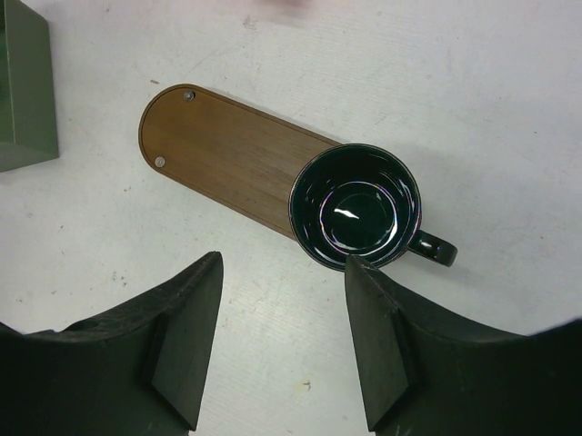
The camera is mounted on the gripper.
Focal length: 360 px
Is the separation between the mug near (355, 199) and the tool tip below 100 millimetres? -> No
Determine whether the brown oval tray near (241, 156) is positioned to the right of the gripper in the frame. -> No
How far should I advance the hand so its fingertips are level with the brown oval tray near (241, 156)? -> About 7.6 inches, forward only.
